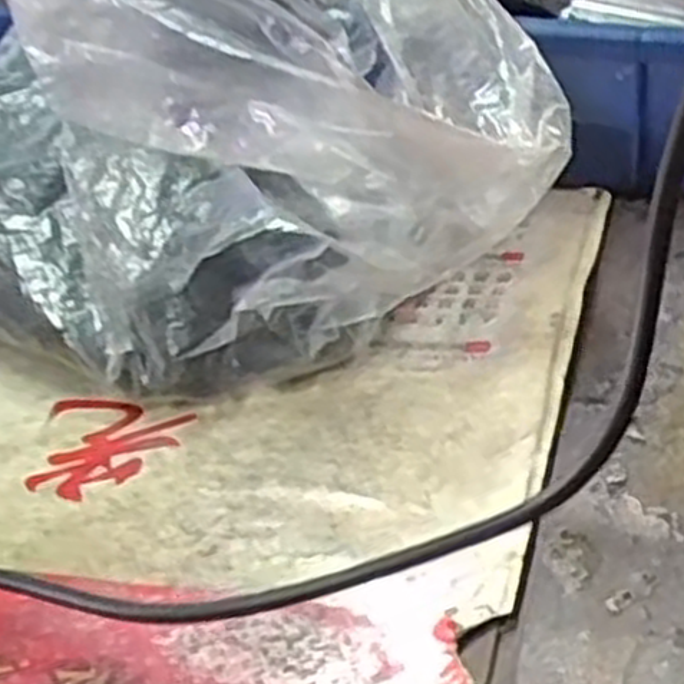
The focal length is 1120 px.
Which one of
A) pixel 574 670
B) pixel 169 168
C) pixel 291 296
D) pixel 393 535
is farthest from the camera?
pixel 169 168

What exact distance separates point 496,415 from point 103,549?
126 millimetres

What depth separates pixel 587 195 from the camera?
1.582 ft

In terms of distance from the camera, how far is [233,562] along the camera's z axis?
1.022 feet

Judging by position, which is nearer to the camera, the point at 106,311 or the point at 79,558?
the point at 79,558

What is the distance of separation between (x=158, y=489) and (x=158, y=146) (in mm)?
119

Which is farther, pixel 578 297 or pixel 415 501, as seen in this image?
pixel 578 297

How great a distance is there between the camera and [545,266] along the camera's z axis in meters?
0.437

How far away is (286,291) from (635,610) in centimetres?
14.3

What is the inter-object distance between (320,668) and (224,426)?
114 millimetres

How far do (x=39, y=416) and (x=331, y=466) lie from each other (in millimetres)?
105

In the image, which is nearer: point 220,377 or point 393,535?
point 393,535

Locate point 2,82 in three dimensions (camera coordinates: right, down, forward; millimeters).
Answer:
(-128, -98, 452)

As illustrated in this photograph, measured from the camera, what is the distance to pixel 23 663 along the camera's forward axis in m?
0.288

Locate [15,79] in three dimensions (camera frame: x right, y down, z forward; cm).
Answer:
(-12.2, -9.9, 45.0)

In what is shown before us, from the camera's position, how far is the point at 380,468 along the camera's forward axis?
1.120ft

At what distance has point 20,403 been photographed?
0.392m

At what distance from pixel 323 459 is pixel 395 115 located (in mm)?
108

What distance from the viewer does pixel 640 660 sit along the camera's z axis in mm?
265

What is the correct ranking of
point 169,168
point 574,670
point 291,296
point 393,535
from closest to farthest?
point 574,670, point 393,535, point 291,296, point 169,168

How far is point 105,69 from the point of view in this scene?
0.389 meters

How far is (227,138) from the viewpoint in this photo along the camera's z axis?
37.4 centimetres

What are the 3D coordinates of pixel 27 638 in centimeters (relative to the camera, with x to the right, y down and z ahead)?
(-8.0, 7.7, 29.6)
